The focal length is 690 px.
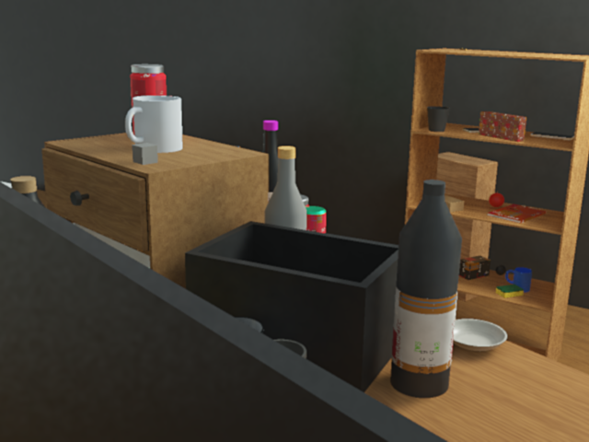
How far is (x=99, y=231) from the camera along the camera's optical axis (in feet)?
4.109

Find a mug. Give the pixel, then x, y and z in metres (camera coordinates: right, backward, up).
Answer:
(156, 122), at (-0.251, -1.278, 0.179)

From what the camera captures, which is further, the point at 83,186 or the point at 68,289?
the point at 83,186

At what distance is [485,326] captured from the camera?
1.195 m

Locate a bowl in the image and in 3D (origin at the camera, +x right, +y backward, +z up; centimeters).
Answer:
(478, 334), at (31.8, -118.9, -19.7)

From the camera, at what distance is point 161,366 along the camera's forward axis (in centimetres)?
45.6

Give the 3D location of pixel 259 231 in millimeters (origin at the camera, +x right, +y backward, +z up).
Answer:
(-63, -1230, -19)

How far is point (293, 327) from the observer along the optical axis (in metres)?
1.020

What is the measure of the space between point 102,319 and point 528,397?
2.321 feet

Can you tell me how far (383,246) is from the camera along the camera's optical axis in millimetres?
1127

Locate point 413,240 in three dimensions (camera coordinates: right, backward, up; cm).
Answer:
(16.3, -94.2, -2.7)

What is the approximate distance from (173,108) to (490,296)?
74.11 inches

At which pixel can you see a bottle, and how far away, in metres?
[426, 297], 0.952 metres

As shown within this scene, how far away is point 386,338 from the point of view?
1070 mm

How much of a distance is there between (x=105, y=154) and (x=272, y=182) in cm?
39.3

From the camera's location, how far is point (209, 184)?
47.80 inches

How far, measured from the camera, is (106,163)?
121.4cm

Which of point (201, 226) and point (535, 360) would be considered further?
point (201, 226)

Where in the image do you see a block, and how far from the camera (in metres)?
[144, 154], 1.186 metres

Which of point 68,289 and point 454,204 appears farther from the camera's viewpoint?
point 454,204

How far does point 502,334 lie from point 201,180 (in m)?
0.578
